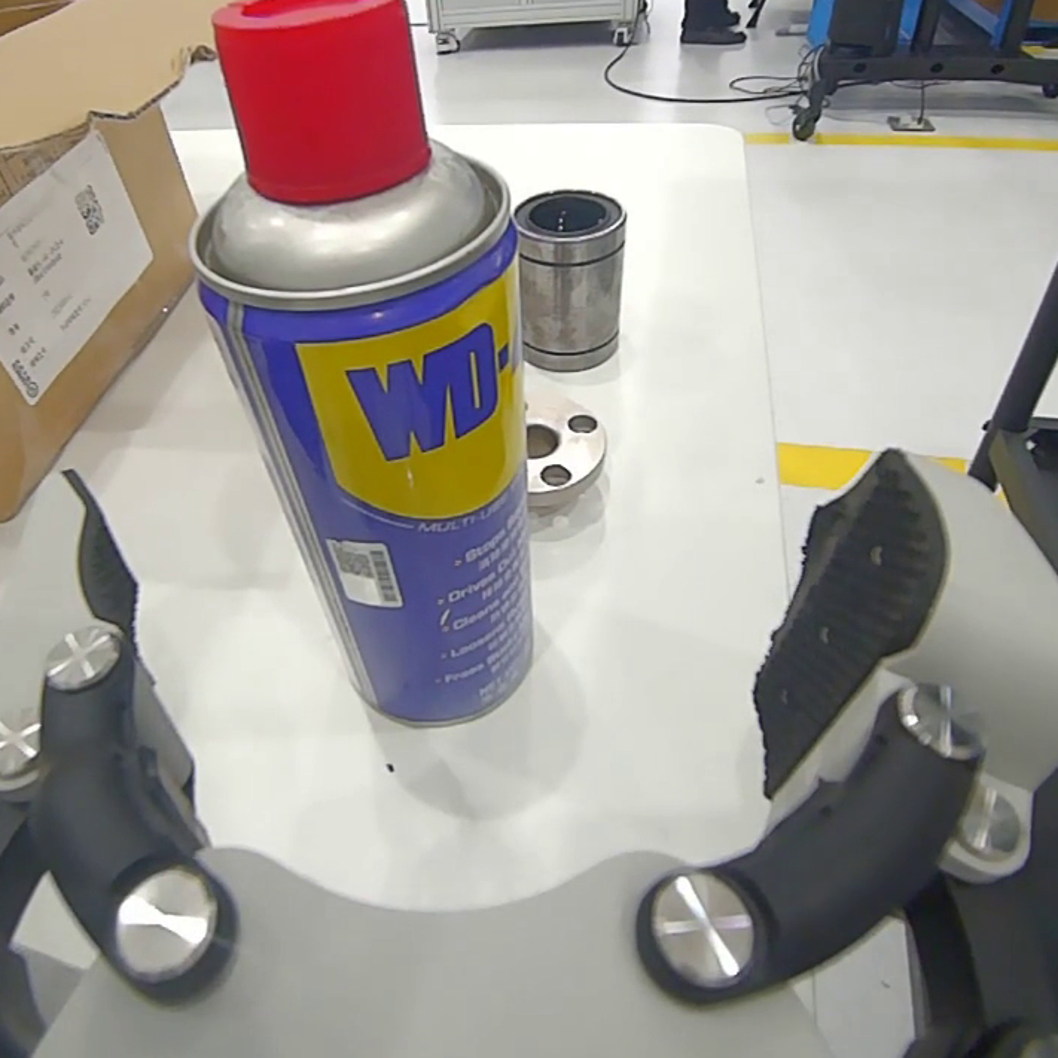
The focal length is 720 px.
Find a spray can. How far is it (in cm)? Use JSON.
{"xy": [354, 267], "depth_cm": 12.0}
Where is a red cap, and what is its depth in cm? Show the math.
Position in the image: (322, 75)
Endpoints: (232, 107), (416, 77)
Size in the image = √((416 − 232)² + (107 − 77)²) = 186 px
Physical size ≈ 3.0 cm
Distance from the camera = focal length × physical size / size in the image = 720 × 3.0 / 186 = 11.6 cm
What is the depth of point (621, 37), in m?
3.150
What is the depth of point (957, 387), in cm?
123.1
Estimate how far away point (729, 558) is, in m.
0.260
